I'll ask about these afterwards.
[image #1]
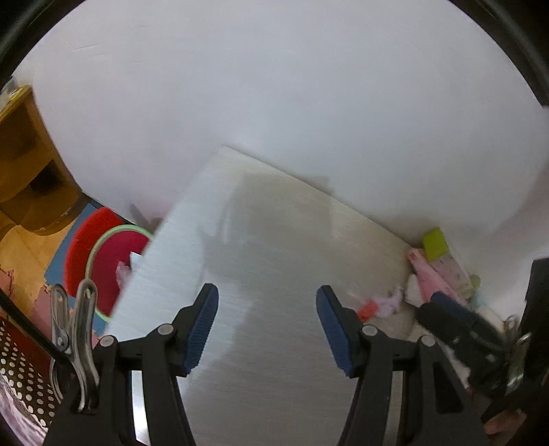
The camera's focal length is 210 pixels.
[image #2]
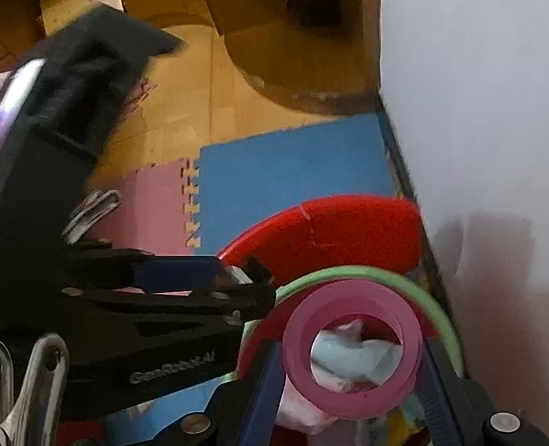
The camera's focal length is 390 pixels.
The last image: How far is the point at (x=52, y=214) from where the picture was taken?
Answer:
10.2 centimetres
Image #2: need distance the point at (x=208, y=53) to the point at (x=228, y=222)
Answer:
70.5 centimetres
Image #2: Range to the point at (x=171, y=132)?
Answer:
121.9 centimetres
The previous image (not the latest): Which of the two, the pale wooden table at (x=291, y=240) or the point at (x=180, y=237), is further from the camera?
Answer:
the pale wooden table at (x=291, y=240)
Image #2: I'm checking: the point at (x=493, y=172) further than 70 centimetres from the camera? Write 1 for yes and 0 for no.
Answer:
0
